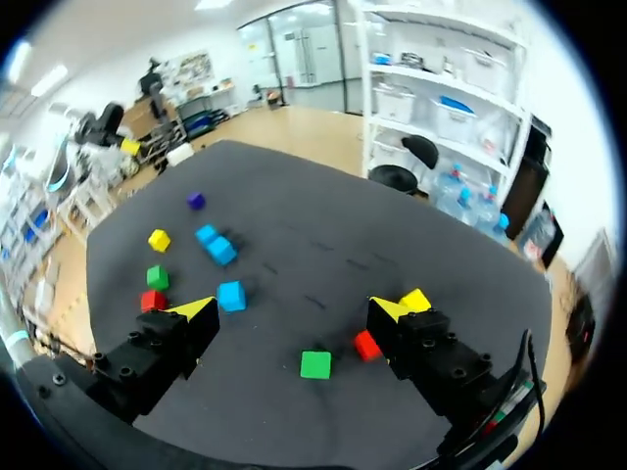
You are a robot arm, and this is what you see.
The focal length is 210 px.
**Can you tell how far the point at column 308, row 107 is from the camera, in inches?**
~143.5 in.

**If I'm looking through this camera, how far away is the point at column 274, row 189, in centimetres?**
~45.6 cm.

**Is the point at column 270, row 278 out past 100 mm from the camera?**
Yes.

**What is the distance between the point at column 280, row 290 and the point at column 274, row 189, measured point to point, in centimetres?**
~24.7 cm.

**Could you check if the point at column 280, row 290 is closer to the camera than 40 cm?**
Yes.

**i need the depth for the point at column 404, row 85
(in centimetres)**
~125.9 cm.

